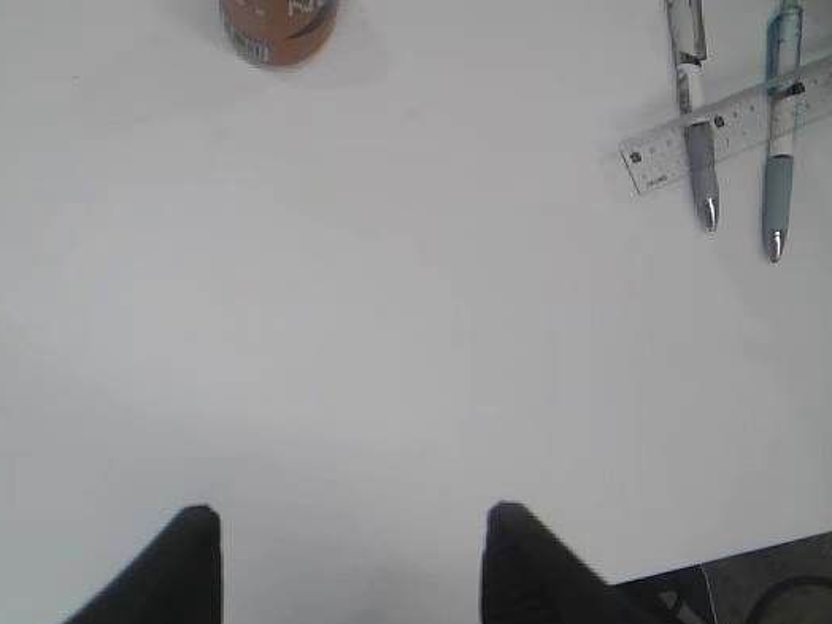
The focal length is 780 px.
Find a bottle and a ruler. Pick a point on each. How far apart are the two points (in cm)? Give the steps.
Bottle: at (275, 32), depth: about 35.9 cm
Ruler: at (740, 118), depth: about 41.7 cm
Gap across the image: about 24.2 cm
Depth gap = 41.7 - 35.9 = 5.8 cm
Straight-line distance = sqrt(gap across the image^2 + depth gap^2) = sqrt(24.2^2 + 5.8^2) = 24.9 cm
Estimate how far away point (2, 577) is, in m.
0.37
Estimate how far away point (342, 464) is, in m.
0.39
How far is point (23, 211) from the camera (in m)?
0.38
